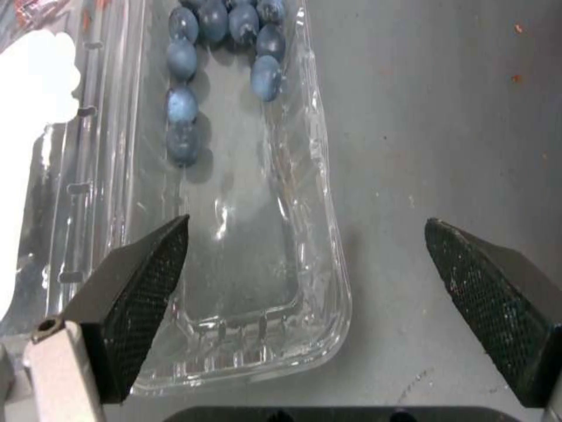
depth order the spot at pixel 96,64 vs the spot at pixel 541,180 - farther = The spot at pixel 541,180
estimated 3D distance, the container at 246,234 to the spot at pixel 431,381 = 11.6 cm
viewer distance to the white label at 29,118 = 14.9 cm
depth reading for the container at 246,234 = 16.5 cm
the spot at pixel 287,181 distance from viewpoint = 17.6 cm
sensor-to-spot at pixel 480,156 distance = 18.8 cm
the spot at pixel 431,381 z-depth = 14.8 cm
